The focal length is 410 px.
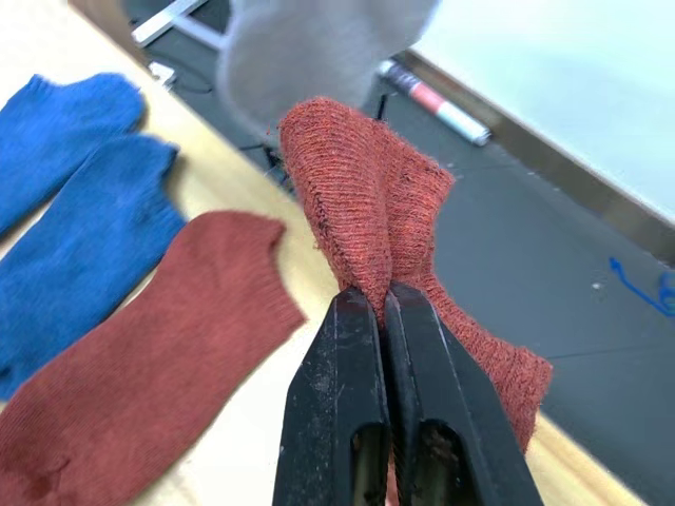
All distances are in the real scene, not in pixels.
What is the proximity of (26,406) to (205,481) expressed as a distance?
3.48 inches

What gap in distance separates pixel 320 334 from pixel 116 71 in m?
0.340

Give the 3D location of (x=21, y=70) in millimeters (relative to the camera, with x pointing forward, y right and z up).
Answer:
(328, -254, 144)

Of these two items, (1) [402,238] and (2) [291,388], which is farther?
(1) [402,238]

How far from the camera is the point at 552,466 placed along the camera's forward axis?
0.655 ft

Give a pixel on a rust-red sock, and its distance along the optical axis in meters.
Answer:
(369, 200), 0.102 meters

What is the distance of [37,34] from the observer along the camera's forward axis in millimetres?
347

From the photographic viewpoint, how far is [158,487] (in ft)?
0.636

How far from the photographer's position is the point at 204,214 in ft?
0.829

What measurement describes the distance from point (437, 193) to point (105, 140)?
25.4 centimetres

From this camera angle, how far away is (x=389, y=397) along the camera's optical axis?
0.232 ft

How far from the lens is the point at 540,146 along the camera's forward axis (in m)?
0.964

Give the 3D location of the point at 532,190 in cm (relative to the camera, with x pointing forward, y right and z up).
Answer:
(98.9, 47.0, 14.3)

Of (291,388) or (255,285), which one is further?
(255,285)

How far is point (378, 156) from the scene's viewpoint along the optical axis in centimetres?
11.6

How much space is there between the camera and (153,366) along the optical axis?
0.703 feet

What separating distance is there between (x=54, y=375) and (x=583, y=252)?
3.288 ft

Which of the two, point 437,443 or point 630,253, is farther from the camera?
point 630,253
